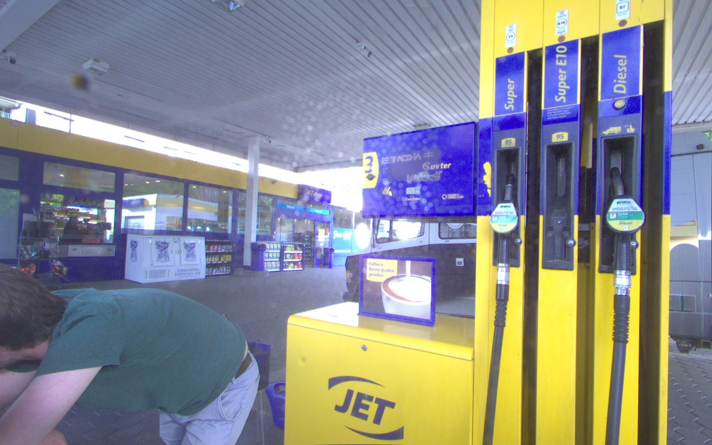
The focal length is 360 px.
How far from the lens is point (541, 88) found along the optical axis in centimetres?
118

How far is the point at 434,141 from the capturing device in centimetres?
152

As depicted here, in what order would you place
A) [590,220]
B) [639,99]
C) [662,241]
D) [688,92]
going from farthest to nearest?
1. [688,92]
2. [639,99]
3. [662,241]
4. [590,220]

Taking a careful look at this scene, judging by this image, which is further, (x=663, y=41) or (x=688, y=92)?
(x=688, y=92)

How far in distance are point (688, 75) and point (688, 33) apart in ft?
0.38

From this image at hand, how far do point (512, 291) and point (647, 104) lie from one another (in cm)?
413

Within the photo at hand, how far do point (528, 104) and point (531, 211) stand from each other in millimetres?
372

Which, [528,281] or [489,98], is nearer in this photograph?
[489,98]

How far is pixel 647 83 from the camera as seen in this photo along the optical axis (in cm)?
115

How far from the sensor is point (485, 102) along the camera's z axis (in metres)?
1.18

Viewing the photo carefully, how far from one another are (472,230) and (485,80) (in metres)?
0.52

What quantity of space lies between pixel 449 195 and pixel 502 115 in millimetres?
293

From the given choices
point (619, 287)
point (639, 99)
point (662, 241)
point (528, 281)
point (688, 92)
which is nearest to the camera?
point (662, 241)

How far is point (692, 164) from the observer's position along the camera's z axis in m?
1.05

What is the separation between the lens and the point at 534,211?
1.29 m

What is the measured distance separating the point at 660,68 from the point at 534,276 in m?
4.04

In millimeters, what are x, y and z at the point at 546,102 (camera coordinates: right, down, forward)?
(705, -451, 1348)

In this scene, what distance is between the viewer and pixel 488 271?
16.7 feet

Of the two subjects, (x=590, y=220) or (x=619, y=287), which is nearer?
(x=590, y=220)

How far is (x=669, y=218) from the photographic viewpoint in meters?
1.22

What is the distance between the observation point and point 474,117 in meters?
1.23

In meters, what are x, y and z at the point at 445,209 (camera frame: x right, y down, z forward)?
(0.30, -0.06, 1.24)

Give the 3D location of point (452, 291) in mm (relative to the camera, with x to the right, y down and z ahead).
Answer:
(1449, 897, 5485)
